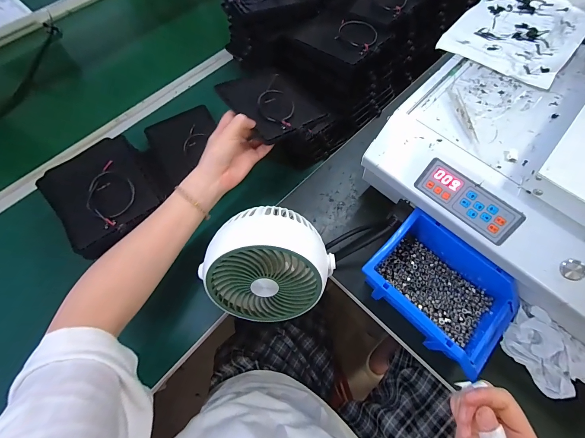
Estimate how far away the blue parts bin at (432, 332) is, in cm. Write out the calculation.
Edge pixels: (382, 245), (501, 337)
True span ≈ 19.3 cm
Apparent span = √((501 − 382)² + (337 − 245)²) = 150 px
Focal length ≈ 290 px
Distance from the camera = focal length × true span / apparent span = 290 × 19.3 / 150 = 37.3 cm
